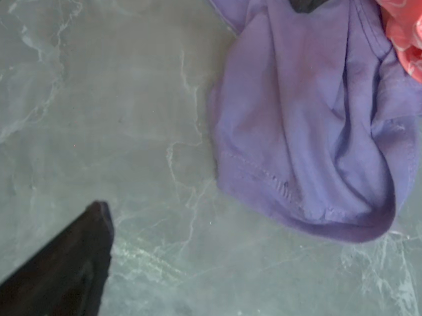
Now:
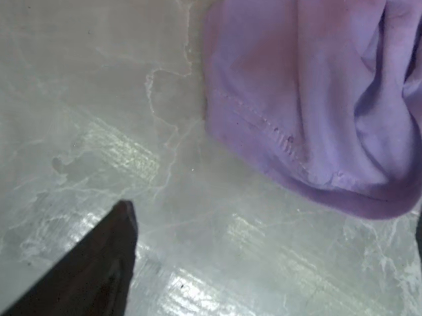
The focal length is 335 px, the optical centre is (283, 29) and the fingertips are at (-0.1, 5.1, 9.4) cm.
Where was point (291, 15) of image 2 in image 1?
[273, 84]
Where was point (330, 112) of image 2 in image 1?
[313, 157]
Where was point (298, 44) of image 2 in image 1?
[281, 106]
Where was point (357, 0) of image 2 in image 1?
[321, 65]
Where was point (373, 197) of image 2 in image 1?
[361, 225]
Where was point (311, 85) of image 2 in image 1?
[295, 137]
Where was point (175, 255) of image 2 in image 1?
[202, 301]
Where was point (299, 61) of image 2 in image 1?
[283, 119]
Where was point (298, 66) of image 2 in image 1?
[283, 123]
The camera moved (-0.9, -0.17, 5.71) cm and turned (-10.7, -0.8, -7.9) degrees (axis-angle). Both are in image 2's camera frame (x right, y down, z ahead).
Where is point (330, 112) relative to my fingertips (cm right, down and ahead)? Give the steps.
In image 1: (313, 157)
Lens distortion: small, but non-square pixels can throw off triangulation
Depth ~ 16.9 cm
Right of the camera ~ 2.4 cm
Down from the camera ~ 4.0 cm
From the fingertips = (right, down, depth) - fingertips = (2.4, 4.0, 16.9) - (-0.1, 5.1, 9.4) = (2.5, -1.1, 7.5) cm
If I closed now, would that point be between the fingertips? no
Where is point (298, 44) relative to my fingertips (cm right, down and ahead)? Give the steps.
In image 1: (281, 106)
Lens distortion: small
Corrected for the turn = (281, 106) rotated by (10.7, 0.8, 7.9) degrees = (280, 42)
Parallax in x = 280 - 298 = -18 px
Pixels from centre = 280 - 283 = -3 px
Depth = (focal length * move right - pixels from centre * move ahead) / parallax = (335 * (-0.9) - (-3) * 5.71) / (-18) = (-301.5 - (-17.13)) / (-18) = -284.37 / (-18) = 15.8 cm
Right of the camera = (x - centre x) * depth / focal length = (298 - 283) * 15.8 / 335 = 0.7 cm
Down from the camera = (y - centre y) * depth / focal length = (44 - 29) * 15.8 / 335 = 0.7 cm
From the fingertips = (right, down, depth) - fingertips = (0.7, 0.7, 15.8) - (-0.1, 5.1, 9.4) = (0.8, -4.4, 6.4) cm
If I closed now, would that point be between the fingertips? no
